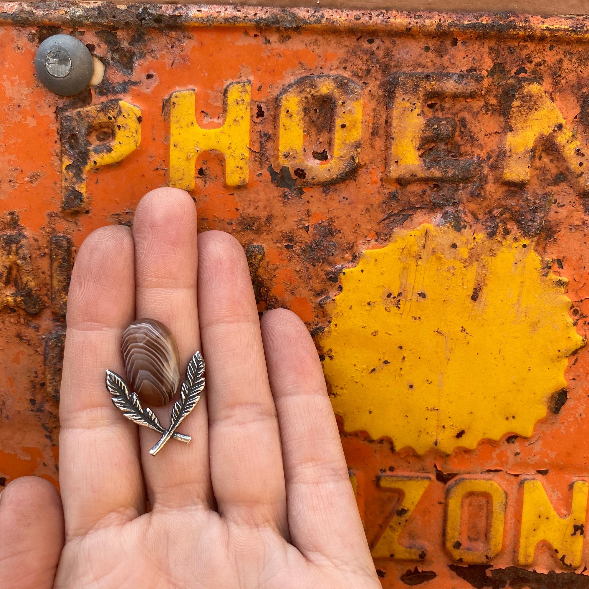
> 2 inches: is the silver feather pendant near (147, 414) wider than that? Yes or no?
No
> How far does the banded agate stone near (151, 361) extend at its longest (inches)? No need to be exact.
1
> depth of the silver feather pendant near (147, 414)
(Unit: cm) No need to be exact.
19
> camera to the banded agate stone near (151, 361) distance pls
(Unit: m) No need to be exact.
0.19
